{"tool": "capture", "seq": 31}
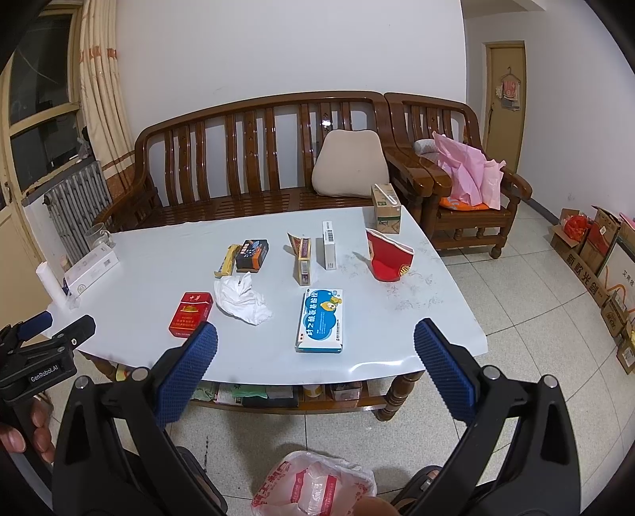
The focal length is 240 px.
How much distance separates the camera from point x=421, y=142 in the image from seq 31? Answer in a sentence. It's about 122.5 centimeters away.
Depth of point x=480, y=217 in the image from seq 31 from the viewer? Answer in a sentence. Its depth is about 103.0 centimeters.
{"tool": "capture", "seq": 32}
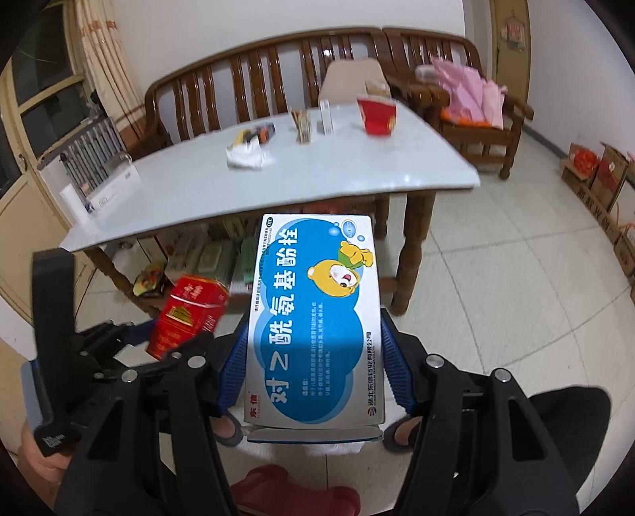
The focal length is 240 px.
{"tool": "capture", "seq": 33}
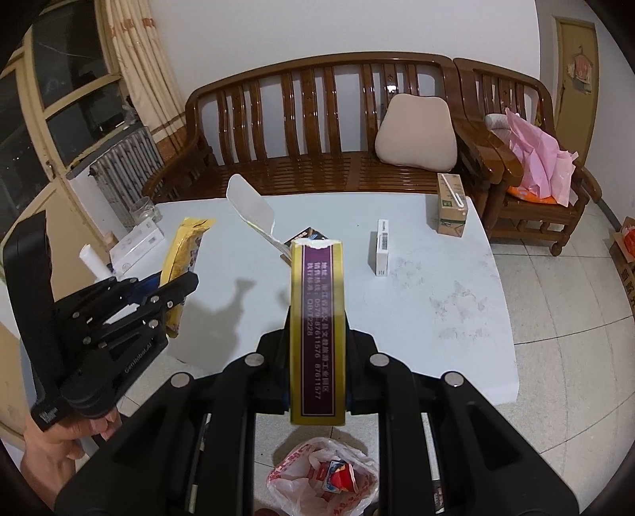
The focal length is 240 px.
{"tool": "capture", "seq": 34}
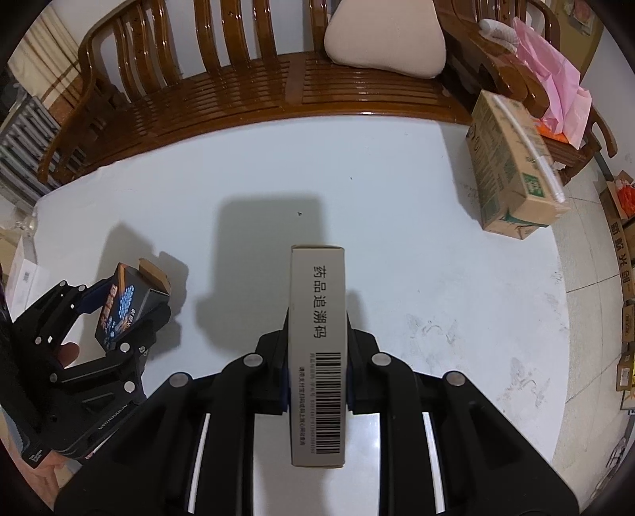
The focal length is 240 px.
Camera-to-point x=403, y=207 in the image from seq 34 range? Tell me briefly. Approximately 20.5 centimeters.
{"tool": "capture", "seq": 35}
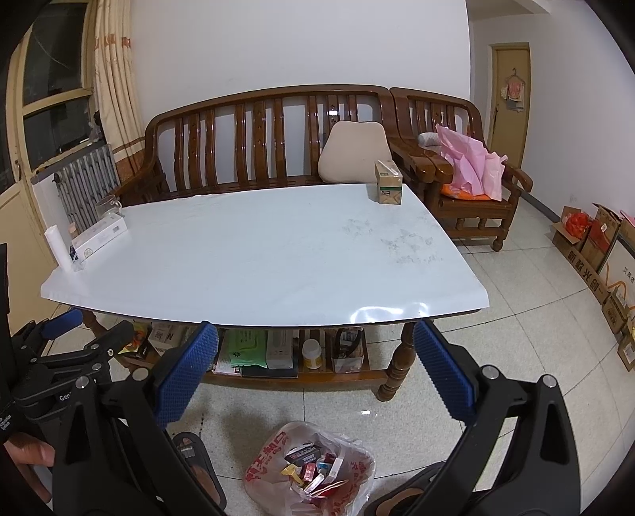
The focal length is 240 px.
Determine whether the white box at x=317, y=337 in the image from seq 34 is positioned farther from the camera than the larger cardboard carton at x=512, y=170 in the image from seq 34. no
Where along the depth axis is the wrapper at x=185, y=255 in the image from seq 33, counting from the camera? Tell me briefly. 17.8 centimeters.
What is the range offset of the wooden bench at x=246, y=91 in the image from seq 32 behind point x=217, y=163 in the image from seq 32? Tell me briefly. by 79.6 centimeters
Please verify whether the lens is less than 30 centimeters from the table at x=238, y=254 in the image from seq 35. no
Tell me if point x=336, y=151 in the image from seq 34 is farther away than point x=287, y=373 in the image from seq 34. yes
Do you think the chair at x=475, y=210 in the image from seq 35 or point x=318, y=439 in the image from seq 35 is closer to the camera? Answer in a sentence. It's point x=318, y=439 in the image from seq 35.
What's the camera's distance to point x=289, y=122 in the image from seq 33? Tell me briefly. Looks like 126.2 centimeters.
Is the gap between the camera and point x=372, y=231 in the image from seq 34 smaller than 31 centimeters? yes
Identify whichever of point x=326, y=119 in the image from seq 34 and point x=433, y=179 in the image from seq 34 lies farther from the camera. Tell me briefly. Looks like point x=326, y=119 in the image from seq 34.
